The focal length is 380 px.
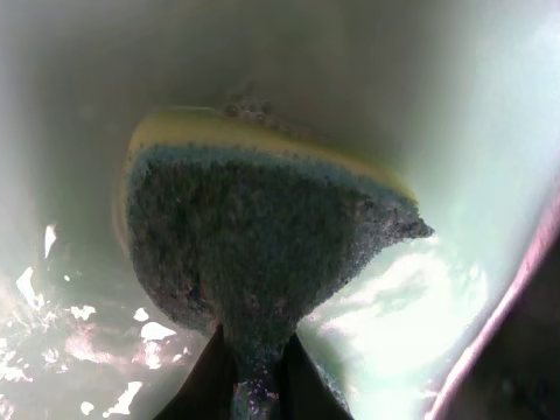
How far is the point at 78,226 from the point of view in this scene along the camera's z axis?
83 mm

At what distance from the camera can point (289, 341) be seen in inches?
3.19

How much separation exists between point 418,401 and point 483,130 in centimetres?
9.3

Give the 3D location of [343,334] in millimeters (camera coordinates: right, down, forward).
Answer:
(19, 37, 113)

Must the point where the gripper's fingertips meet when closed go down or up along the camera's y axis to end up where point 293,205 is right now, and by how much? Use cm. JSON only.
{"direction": "up", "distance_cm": 3.5}

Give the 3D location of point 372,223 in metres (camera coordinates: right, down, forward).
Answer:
(0.019, 0.003, 0.080)

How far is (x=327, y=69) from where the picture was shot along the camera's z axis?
0.08m

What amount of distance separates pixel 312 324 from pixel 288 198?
0.170 feet

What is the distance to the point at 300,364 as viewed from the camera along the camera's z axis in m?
0.07

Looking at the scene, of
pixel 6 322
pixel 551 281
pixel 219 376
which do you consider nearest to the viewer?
pixel 219 376

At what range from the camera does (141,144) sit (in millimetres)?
76

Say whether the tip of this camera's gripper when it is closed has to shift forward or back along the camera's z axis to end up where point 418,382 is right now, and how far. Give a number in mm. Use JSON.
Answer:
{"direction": "forward", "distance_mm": 34}

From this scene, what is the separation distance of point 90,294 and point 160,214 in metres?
0.03

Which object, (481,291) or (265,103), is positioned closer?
(265,103)

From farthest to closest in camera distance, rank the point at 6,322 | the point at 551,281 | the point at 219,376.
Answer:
the point at 551,281 → the point at 6,322 → the point at 219,376

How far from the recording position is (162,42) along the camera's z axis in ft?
0.24

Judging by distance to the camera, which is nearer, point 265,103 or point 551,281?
point 265,103

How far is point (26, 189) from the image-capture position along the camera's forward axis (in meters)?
0.08

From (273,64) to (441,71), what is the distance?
40mm

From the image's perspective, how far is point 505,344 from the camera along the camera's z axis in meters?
0.12

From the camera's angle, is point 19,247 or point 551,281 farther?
point 551,281

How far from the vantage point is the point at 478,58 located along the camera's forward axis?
9.1 centimetres

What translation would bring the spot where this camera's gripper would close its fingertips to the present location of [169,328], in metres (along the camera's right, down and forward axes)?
(-0.022, -0.003, 0.003)

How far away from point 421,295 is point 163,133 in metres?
0.09

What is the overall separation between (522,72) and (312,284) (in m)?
0.07

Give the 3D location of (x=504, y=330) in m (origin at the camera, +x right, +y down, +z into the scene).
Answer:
(0.070, 0.038, 0.123)

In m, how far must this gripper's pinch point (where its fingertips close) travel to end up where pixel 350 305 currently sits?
0.03
